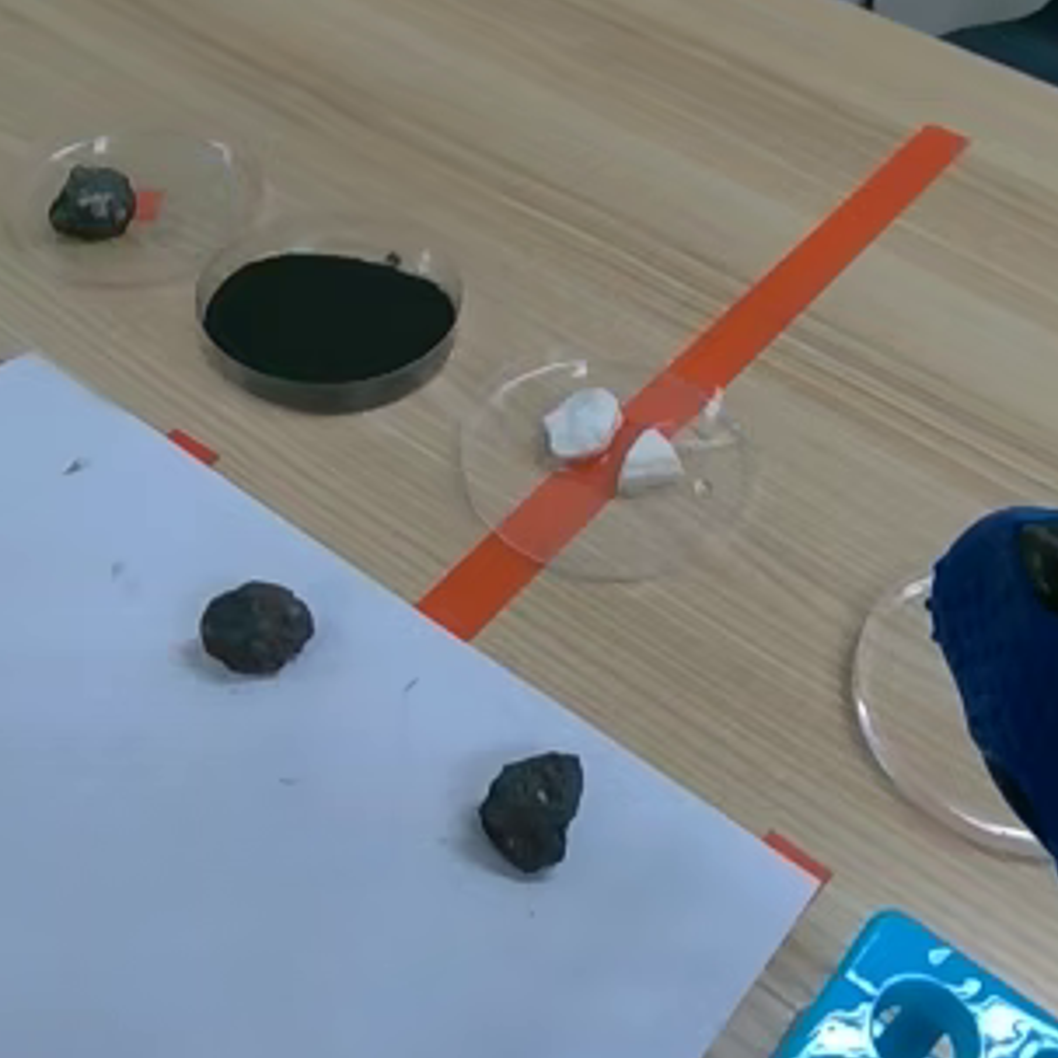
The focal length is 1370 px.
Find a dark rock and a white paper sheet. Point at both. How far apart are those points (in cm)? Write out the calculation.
Dark rock: pixel (529, 804), depth ≈ 33.2 cm
White paper sheet: pixel (127, 1024), depth ≈ 31.0 cm
Difference in the image plane ≈ 10.3 cm
Depth difference = 33.2 - 31.0 = 2.2 cm
Total distance = √(difference in the image plane² + depth difference²) = √(10.3² + 2.2²) = 10.5 cm
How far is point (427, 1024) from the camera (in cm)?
31.4
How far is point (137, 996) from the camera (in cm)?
31.5
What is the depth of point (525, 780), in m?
0.336
